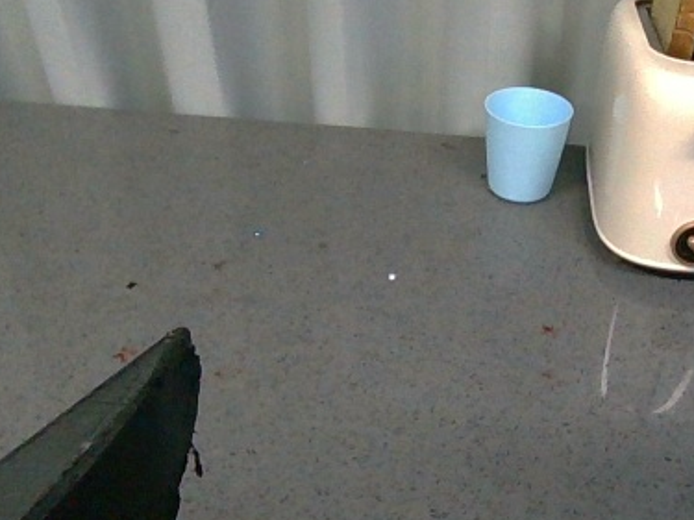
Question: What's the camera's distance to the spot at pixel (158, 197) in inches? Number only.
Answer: 27

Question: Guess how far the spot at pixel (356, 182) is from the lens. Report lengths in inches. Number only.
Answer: 27

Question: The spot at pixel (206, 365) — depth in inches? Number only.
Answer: 20

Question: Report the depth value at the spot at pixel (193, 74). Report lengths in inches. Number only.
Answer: 30

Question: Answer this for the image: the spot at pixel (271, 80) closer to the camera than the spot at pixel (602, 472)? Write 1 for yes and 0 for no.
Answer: 0

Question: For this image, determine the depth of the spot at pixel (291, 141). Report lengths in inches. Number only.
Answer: 30

